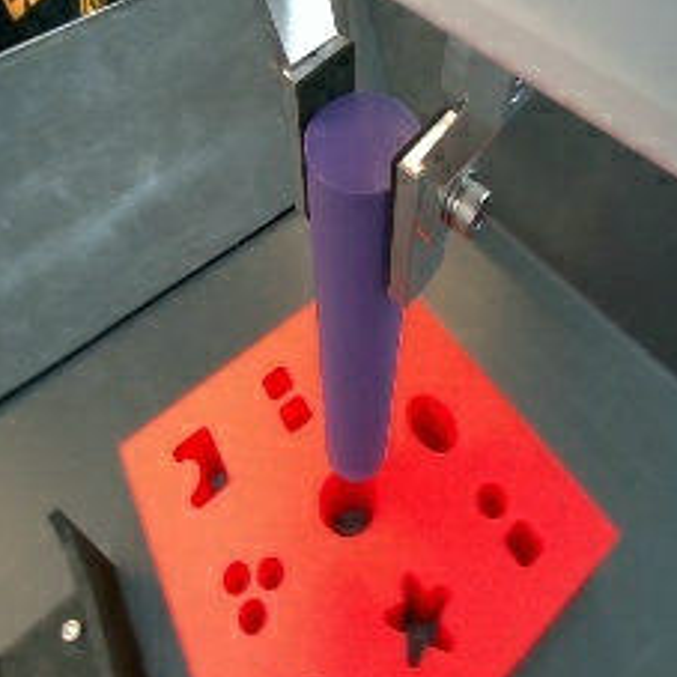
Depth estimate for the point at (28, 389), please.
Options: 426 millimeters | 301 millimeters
426 millimeters
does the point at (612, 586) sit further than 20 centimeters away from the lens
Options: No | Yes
Yes
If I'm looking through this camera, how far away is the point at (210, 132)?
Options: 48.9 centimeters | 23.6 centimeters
48.9 centimeters
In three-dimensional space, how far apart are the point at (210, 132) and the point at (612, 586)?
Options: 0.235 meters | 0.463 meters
0.463 meters
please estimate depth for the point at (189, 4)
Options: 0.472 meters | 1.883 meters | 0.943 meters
0.472 meters
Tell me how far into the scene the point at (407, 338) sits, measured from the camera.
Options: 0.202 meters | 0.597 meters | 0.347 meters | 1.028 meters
0.347 meters
